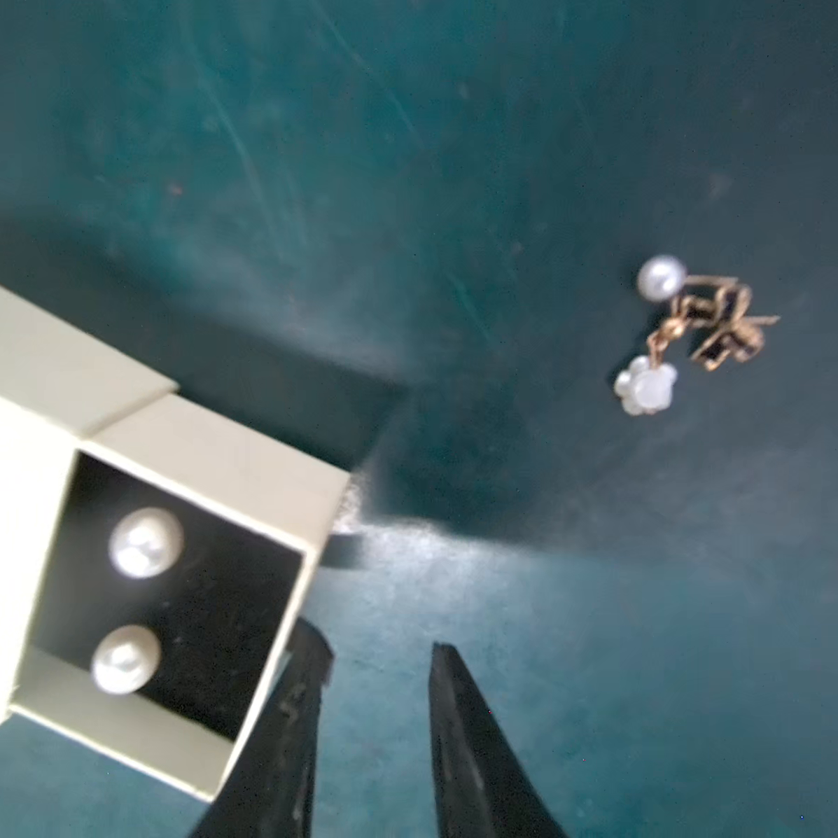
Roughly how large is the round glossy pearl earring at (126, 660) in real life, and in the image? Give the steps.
True size ≈ 1.4 cm
Edge pixels: (104, 638), (147, 682)
Apparent size = sqrt((147 - 104)^2 + (682 - 638)^2) = 62 px
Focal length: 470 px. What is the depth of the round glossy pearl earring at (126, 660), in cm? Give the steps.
Distance = focal length * true size / apparent size = 470 * 1.4 / 62 = 10.6 cm
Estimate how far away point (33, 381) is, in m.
0.09
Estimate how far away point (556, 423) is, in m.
0.11
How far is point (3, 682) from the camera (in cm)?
10.7
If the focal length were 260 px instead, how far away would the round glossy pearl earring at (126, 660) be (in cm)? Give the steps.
Distance = focal length * true size / apparent size = 260 * 1.4 / 62 = 5.9 cm
